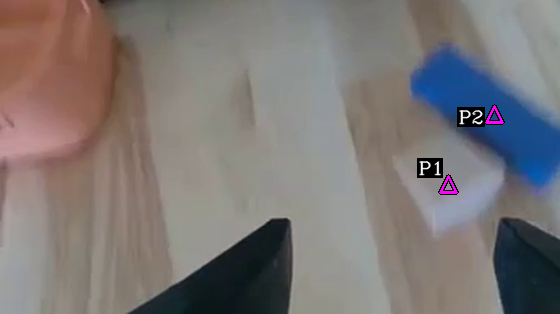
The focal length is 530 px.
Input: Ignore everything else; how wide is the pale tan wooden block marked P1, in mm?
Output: 40
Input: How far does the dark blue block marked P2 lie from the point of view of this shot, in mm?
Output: 239
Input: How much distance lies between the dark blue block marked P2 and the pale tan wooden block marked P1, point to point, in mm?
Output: 39
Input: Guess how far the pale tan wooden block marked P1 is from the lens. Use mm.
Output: 233
